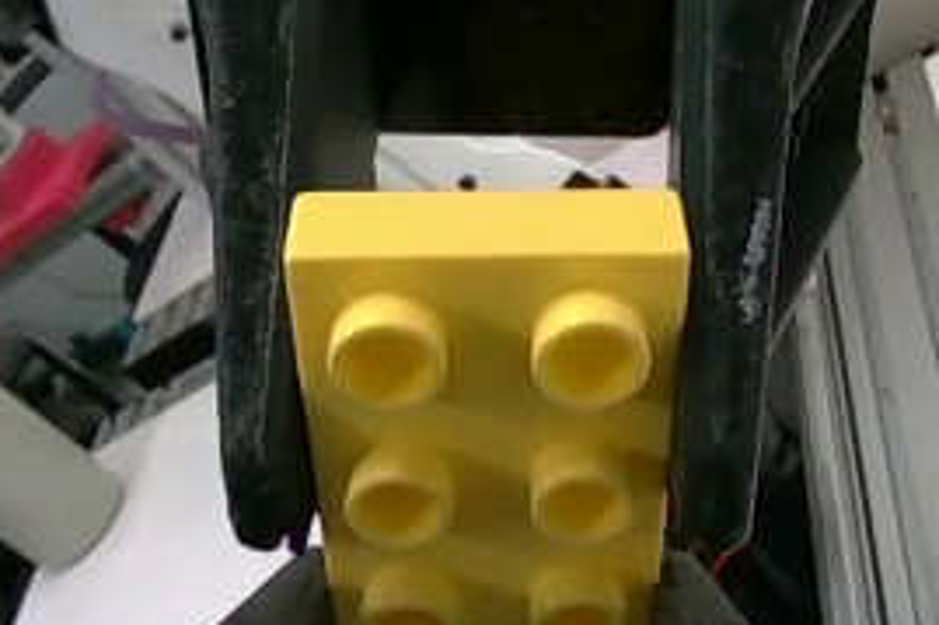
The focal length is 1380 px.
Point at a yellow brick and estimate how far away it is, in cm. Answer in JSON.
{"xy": [486, 336], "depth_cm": 11.2}
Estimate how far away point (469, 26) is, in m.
0.173
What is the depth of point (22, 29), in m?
0.464
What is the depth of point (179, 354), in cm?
107.9
